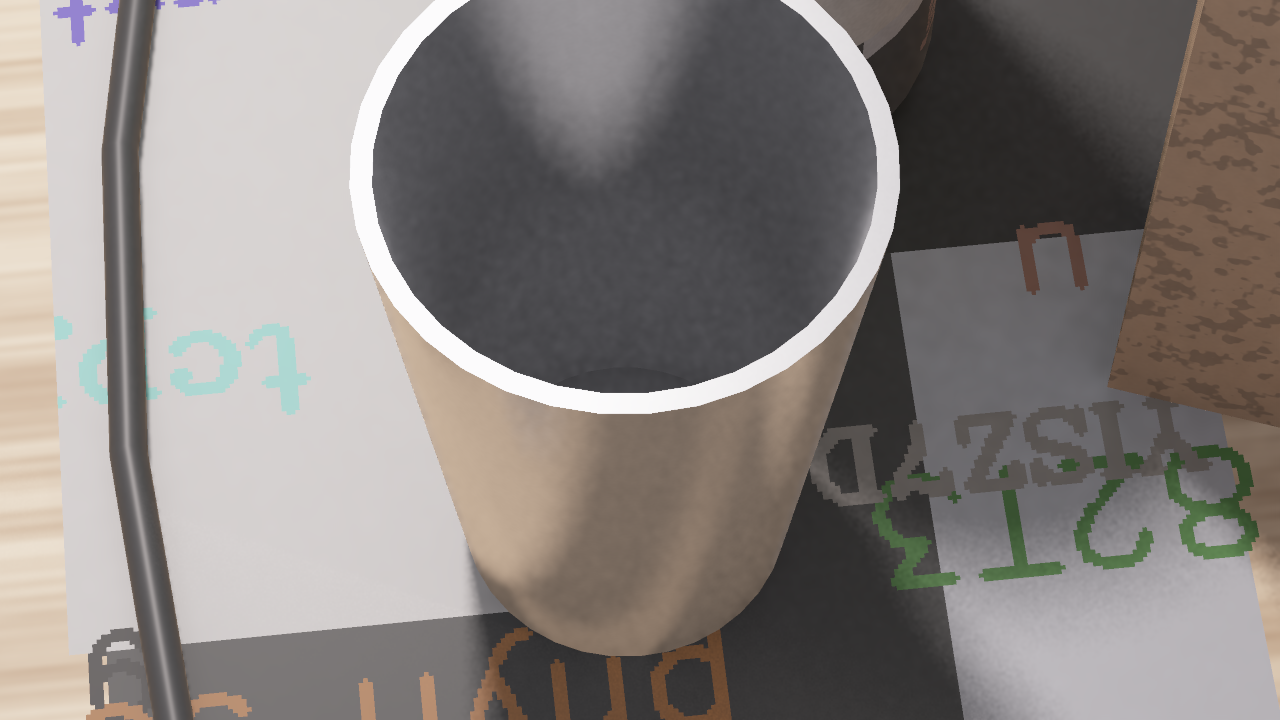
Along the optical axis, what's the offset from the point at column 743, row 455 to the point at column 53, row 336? 0.100 metres
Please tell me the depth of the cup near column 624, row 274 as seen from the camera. 0.595 metres
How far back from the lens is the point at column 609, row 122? 0.562 metres
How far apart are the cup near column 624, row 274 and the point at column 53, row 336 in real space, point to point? 0.098 metres
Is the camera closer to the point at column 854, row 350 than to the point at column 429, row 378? No
